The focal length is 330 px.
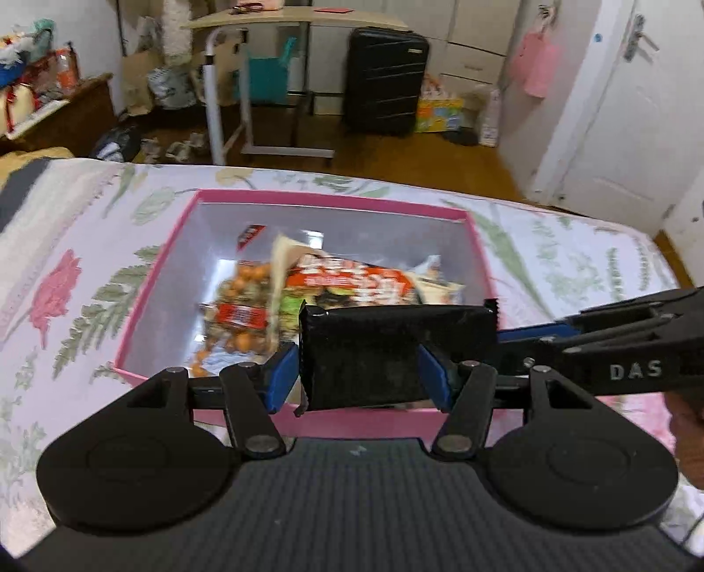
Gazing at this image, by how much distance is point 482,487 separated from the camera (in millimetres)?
46

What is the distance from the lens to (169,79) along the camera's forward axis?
1128 mm

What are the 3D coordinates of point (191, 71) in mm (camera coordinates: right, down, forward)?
(-731, -899, 1130)

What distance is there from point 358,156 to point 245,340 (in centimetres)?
123.8

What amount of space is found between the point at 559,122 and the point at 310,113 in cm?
122.4

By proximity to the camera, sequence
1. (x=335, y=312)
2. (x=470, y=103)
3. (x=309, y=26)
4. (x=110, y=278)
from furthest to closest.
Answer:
(x=470, y=103), (x=309, y=26), (x=110, y=278), (x=335, y=312)

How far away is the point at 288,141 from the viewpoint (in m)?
1.335

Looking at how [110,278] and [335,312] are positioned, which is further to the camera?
[110,278]

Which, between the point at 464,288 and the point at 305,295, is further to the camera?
the point at 464,288

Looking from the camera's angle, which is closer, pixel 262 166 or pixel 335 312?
pixel 335 312

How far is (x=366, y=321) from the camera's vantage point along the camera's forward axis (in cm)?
15.5

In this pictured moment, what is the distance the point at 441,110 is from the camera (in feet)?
5.029

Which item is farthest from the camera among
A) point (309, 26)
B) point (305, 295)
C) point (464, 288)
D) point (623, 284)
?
point (309, 26)

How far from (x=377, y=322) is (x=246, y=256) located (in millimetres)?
265

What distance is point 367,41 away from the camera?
113.9 centimetres

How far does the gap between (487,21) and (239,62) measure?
1.218 meters

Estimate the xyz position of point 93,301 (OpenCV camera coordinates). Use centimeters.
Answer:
(-33.9, 3.7, 32.5)

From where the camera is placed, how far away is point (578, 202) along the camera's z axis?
4.186 ft

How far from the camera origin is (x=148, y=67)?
1079mm

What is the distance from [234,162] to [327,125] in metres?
0.555

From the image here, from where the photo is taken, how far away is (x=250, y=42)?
1.328m

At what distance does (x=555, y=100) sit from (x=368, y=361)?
4.637 feet

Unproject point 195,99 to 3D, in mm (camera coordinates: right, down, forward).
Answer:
(-760, -821, 1266)
